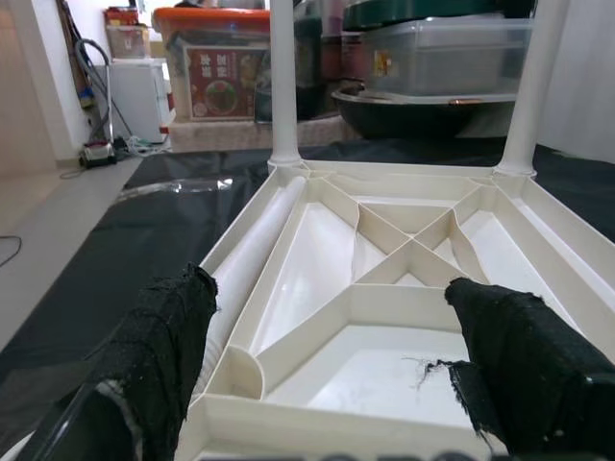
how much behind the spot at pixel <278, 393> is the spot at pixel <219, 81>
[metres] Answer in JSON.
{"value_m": 0.843}
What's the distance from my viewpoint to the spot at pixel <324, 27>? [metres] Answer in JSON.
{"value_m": 1.103}
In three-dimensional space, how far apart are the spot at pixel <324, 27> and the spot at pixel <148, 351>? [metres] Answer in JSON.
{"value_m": 1.198}
